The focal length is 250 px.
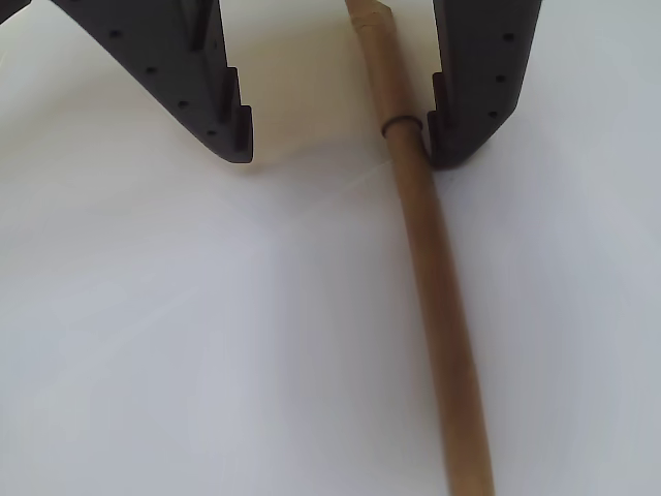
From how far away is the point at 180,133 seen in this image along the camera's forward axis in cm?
11.9

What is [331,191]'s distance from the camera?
0.350ft

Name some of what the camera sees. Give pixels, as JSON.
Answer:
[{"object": "pen", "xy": [429, 259]}]

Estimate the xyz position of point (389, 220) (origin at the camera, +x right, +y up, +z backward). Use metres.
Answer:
(0.027, 0.011, -0.103)

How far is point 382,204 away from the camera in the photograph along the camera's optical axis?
10.4 cm

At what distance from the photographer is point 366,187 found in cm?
10.6

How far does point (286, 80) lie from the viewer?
117 mm

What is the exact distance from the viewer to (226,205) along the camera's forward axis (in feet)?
0.362

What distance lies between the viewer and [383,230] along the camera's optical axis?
10.2cm

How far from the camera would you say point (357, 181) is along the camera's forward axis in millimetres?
106
